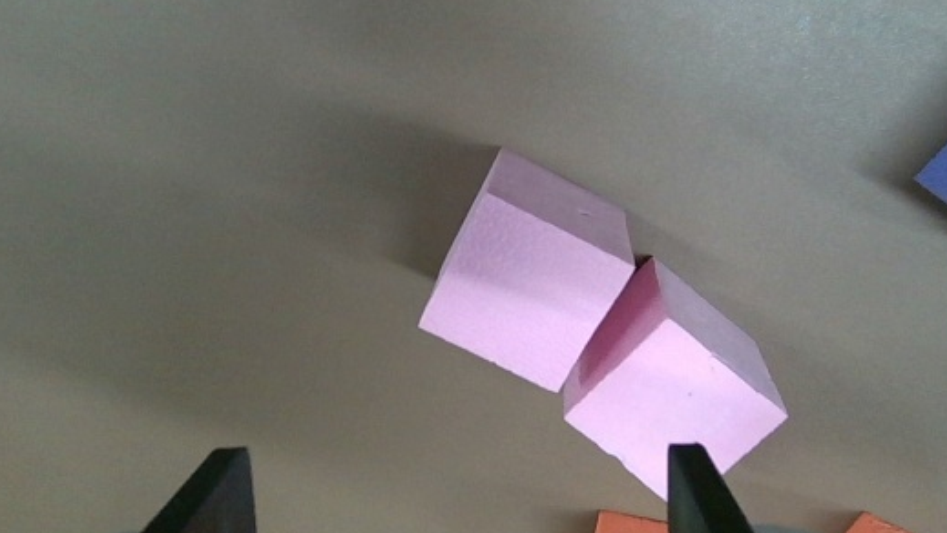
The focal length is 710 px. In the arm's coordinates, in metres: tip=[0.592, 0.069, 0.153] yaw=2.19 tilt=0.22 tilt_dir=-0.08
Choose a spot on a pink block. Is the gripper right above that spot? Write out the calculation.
Pink block: pixel (537, 267)
Where the gripper would land: (511, 291)
Error right in the image ≈ 0.010 m
Error up in the image ≈ 0.010 m
Image right, in the arm's axes = (cos(yaw), sin(yaw)) = (cos(2.19), sin(2.19)) = (-0.580, 0.814)
Image up, in the arm's axes = (-sin(yaw), cos(yaw)) = (-0.814, -0.580)
Move = error right × image right + error up × image up = 0.010 × (-0.580, 0.814) + 0.010 × (-0.814, -0.580) = (-0.014, 0.002) m
Target = tip + move = (0.592, 0.069) + (-0.014, 0.002) = (0.578, 0.071) m
Length of the move = √((-0.014)² + 0.002²) = 0.014 m
Lined up (within 0.02 m)? 0.014 < 0.02, so yes
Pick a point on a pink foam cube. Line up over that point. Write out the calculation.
Pink foam cube: pixel (668, 373)
Where the gripper would land: (511, 291)
Error right in the image ≈ 0.058 m
Error up in the image ≈ -0.031 m
Image right, in the arm's axes = (cos(yaw), sin(yaw)) = (cos(2.19), sin(2.19)) = (-0.580, 0.814)
Image up, in the arm's axes = (-sin(yaw), cos(yaw)) = (-0.814, -0.580)
Move = error right × image right + error up × image up = 0.058 × (-0.580, 0.814) + (-0.031) × (-0.814, -0.580) = (-0.008, 0.065) m
Target = tip + move = (0.592, 0.069) + (-0.008, 0.065) = (0.584, 0.134) m
Length of the move = √((-0.008)² + 0.065²) = 0.065 m
Already lined up (within 0.02 m)? 0.065 ≥ 0.02, so no
